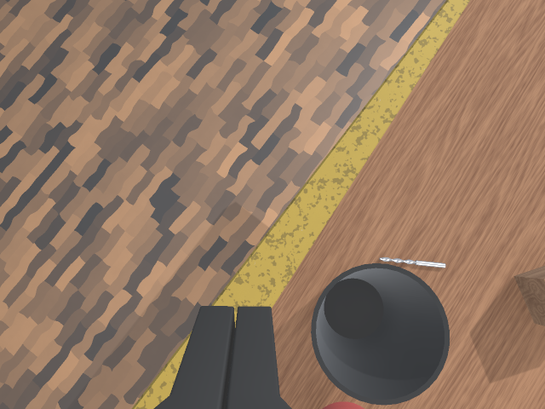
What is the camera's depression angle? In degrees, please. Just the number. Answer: 81
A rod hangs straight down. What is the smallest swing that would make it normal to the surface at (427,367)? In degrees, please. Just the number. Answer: 83
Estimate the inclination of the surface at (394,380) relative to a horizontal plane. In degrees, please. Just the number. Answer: 83
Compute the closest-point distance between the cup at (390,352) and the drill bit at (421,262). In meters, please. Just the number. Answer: 0.02
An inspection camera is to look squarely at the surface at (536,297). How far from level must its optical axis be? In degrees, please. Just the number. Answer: 0
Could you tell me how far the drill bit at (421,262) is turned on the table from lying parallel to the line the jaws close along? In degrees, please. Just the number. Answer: 6
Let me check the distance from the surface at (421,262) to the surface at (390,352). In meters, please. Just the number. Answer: 0.09
